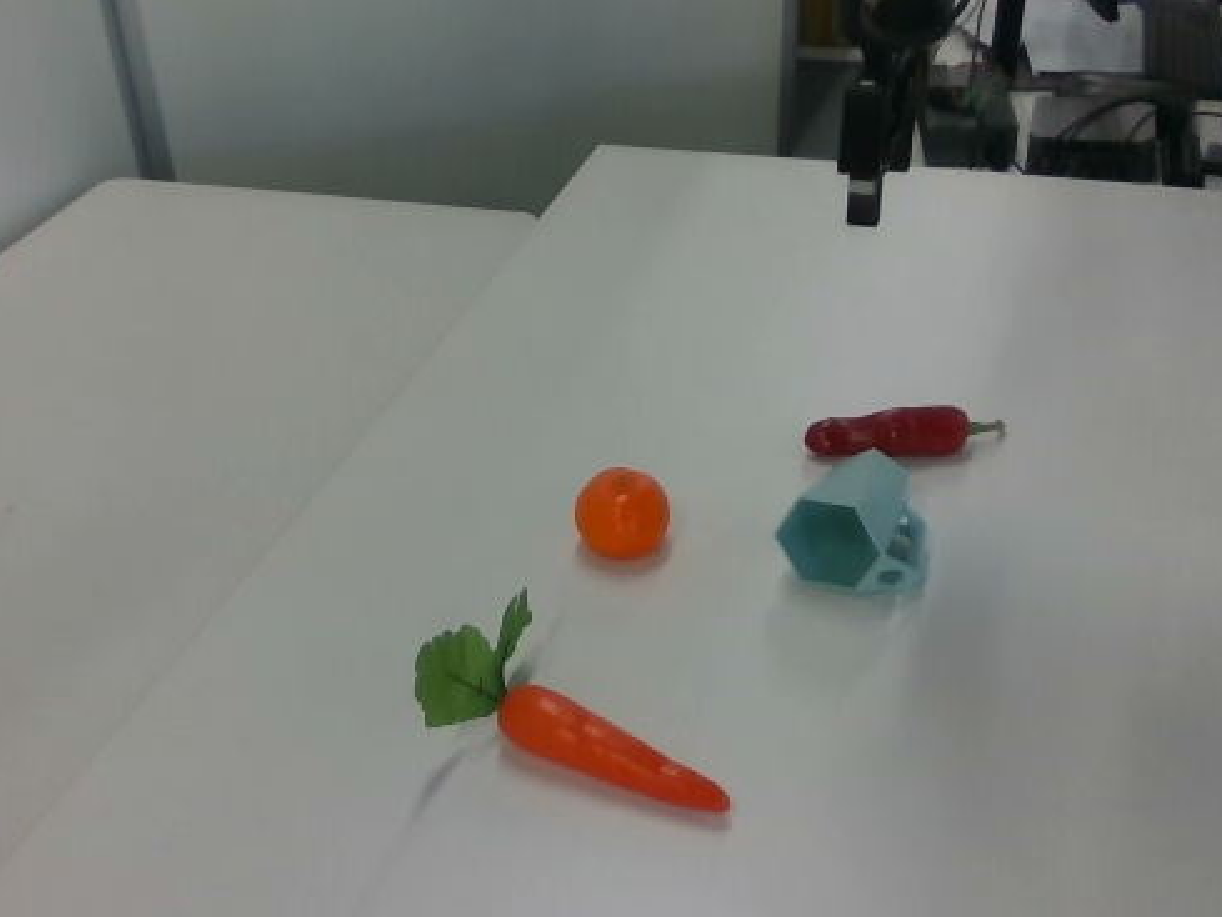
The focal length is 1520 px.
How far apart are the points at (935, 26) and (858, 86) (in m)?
0.062
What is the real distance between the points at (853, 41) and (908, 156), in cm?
13.3
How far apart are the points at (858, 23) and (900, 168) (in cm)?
15.0
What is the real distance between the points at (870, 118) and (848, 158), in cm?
2.8
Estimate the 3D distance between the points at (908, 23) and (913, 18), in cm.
0.4
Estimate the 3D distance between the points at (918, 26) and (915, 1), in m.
0.016
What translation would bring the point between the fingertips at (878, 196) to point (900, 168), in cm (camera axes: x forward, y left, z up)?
2.8, -2.3, 2.6
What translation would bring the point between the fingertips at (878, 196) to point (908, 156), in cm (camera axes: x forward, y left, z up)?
2.0, -2.6, 3.3
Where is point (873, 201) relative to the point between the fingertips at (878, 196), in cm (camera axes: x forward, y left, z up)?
-4.9, 1.5, -1.5
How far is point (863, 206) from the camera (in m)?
1.012
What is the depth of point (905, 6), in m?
0.948
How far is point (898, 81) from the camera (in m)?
0.985
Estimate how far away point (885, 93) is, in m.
0.951
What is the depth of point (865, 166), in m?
0.978
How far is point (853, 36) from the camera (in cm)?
97.4
